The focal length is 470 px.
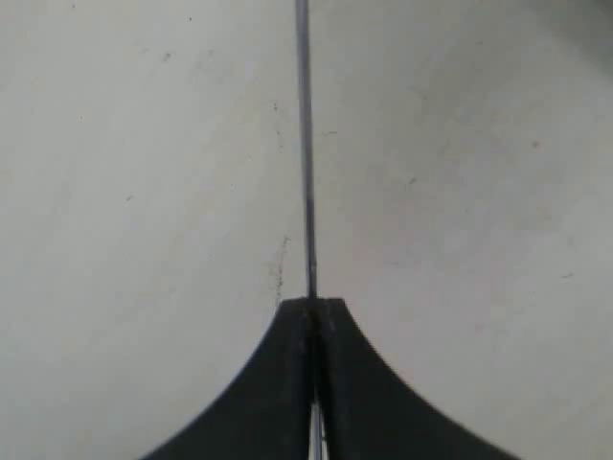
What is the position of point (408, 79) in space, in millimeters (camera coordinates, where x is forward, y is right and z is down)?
(212, 46, -58)

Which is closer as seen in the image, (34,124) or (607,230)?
(607,230)

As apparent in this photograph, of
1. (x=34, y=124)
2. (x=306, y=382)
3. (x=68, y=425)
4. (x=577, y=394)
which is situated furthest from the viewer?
(x=68, y=425)

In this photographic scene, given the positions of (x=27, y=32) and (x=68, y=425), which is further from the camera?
(x=68, y=425)

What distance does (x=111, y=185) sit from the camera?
0.270 metres

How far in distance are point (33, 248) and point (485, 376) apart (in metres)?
0.277

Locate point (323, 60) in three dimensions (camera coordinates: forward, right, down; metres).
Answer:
(0.219, 0.009, -0.068)

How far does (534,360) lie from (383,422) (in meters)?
0.207

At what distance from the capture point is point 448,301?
0.790 feet

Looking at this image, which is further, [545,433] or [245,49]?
[545,433]

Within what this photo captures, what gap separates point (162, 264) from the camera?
278 millimetres

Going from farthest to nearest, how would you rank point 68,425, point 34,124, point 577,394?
point 68,425
point 34,124
point 577,394

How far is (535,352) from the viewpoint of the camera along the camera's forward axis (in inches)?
9.36

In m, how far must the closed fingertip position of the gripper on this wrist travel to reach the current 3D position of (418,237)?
0.128

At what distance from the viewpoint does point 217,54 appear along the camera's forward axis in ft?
0.756

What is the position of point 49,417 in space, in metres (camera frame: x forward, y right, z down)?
(0.346, -0.186, 0.152)

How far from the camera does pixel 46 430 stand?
13.87 inches

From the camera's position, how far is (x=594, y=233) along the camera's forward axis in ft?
0.700

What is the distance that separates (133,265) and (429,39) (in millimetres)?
205

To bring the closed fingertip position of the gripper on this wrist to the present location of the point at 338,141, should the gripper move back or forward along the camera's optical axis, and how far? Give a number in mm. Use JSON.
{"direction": "forward", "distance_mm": 109}

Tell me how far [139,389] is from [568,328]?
0.259 metres

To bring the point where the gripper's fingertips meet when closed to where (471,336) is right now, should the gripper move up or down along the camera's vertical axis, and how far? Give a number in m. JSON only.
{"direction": "down", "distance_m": 0.034}

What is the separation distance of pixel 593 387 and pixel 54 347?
1.065 ft

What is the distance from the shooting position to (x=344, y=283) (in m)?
0.252

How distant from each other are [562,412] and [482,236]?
0.343ft

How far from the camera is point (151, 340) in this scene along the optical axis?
299mm

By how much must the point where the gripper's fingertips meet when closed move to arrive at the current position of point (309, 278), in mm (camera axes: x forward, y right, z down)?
(138, 1, 6)
